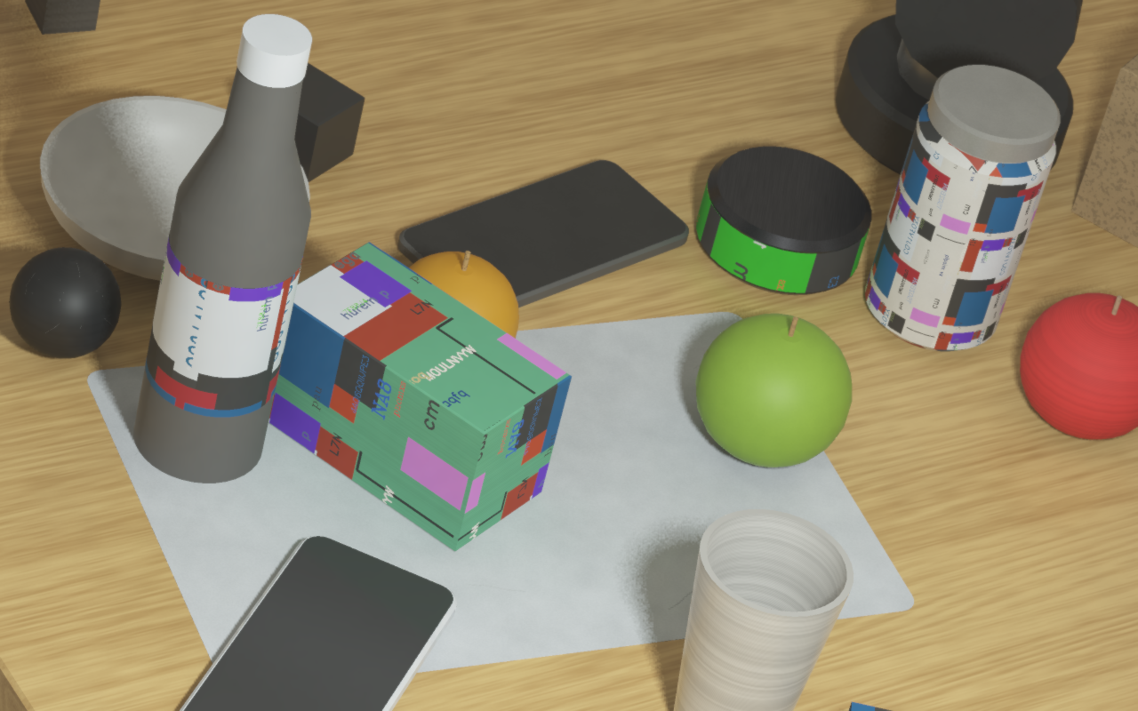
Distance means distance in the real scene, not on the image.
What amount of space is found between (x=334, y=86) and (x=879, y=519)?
0.358m

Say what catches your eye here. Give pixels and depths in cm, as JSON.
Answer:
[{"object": "can", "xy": [783, 220], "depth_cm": 217.6}, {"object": "ball", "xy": [65, 302], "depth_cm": 200.1}]

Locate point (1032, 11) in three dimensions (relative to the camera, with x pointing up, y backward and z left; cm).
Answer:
(17.5, -221.8, -23.5)

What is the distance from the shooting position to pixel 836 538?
204.9cm

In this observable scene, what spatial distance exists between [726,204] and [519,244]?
10.6cm

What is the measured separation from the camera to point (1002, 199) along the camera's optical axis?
6.927 feet

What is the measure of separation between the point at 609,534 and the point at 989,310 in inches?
10.28

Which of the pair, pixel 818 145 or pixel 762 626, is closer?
pixel 762 626

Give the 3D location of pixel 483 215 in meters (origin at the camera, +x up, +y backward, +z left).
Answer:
(0.070, -2.174, 0.043)

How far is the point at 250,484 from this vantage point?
1994 mm

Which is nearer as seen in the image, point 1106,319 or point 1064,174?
point 1106,319

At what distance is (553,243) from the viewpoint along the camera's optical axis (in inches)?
85.36

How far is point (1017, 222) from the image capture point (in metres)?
2.128

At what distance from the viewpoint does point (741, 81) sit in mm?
2325

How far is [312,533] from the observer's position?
6.486ft

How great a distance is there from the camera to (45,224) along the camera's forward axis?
211.2cm

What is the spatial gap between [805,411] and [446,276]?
17.9 centimetres

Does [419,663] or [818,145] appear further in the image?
[818,145]
